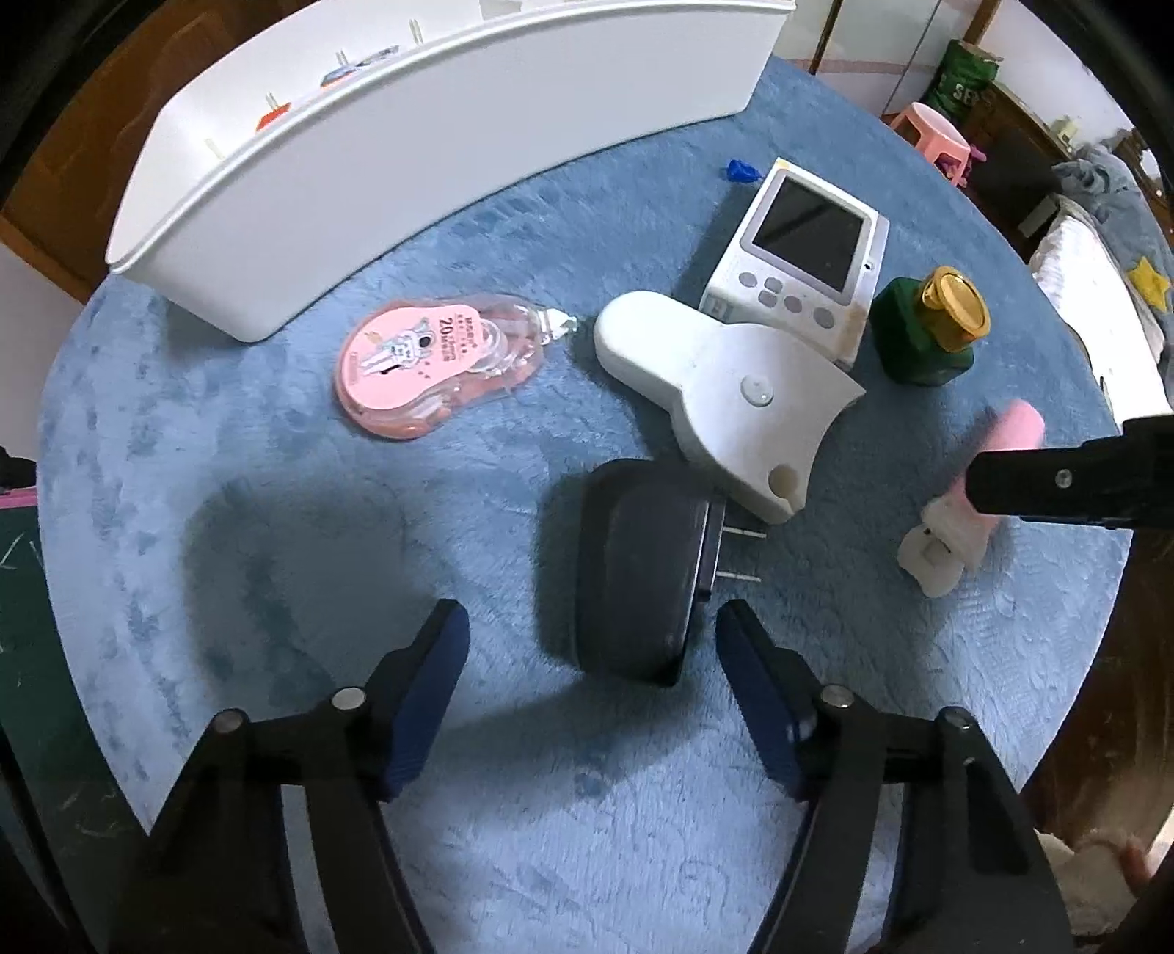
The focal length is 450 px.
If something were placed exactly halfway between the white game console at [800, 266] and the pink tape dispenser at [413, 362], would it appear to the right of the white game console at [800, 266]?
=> No
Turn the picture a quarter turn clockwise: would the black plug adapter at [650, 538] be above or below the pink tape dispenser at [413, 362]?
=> Below
